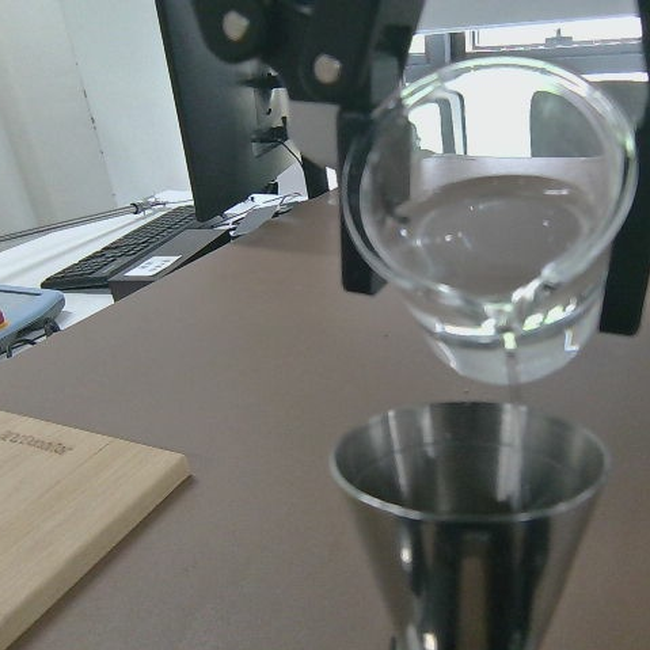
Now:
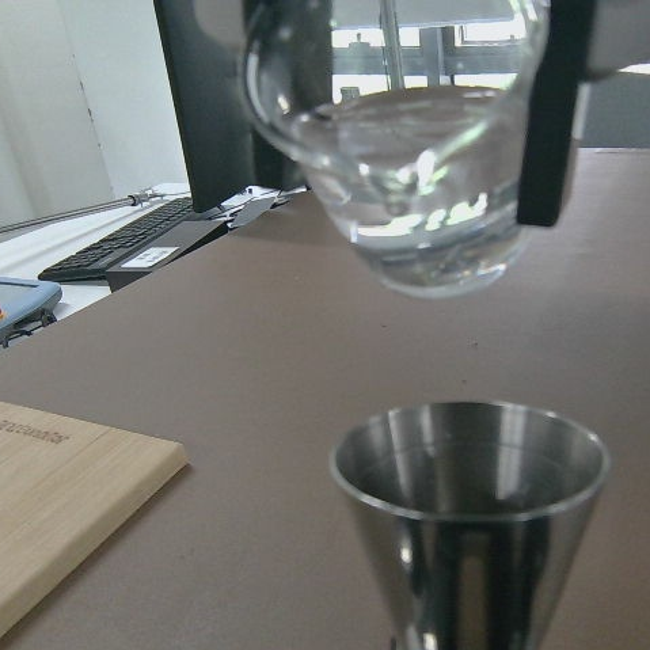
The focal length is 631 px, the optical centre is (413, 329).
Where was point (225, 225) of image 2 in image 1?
[228, 234]
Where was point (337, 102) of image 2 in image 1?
moved
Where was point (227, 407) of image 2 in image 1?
[229, 418]
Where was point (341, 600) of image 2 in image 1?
[344, 612]
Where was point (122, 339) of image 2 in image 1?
[125, 349]
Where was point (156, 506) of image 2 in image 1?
[159, 518]
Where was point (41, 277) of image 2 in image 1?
[44, 285]
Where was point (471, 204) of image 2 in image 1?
moved
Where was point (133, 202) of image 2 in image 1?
[136, 210]
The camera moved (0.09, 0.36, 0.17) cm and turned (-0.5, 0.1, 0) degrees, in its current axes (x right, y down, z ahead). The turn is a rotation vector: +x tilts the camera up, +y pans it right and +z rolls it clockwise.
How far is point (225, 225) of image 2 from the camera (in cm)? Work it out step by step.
In image 1: (228, 234)
Lens distortion: small
Without the rotation = (228, 234) rotated by (0.5, -0.1, 0) degrees = (227, 228)
Disparity in y = 228 - 225 = 3 px, too small to triangulate
Depth ~ 109.7 cm
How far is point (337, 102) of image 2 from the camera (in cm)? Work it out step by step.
In image 1: it moved, so can't triangulate
Depth ~ 9.9 cm
